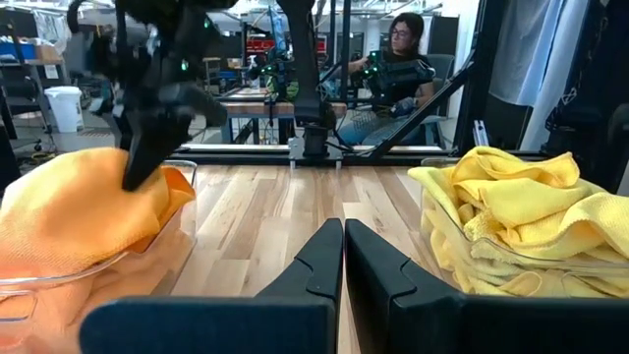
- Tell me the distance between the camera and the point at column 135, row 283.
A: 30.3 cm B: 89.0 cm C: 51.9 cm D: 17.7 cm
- A
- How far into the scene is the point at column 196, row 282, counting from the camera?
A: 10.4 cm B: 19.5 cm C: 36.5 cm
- C
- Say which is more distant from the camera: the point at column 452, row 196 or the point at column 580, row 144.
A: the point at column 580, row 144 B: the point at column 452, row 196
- A
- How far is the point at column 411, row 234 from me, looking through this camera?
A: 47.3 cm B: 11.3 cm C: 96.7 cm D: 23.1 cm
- A
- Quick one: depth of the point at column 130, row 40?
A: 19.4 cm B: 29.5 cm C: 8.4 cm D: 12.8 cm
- B
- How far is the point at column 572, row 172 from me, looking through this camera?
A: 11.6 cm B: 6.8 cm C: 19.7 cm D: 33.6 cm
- D
